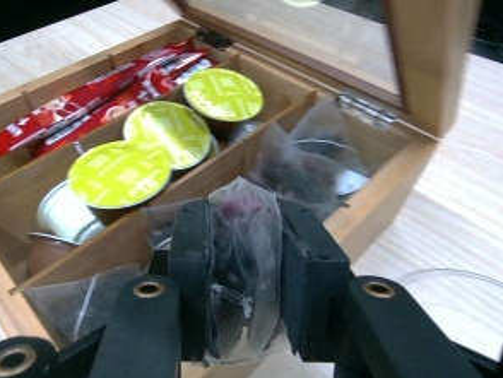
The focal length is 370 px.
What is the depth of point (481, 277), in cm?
23.8
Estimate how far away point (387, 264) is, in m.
0.25
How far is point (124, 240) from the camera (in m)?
0.18
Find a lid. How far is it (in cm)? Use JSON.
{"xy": [118, 175], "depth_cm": 18.8}
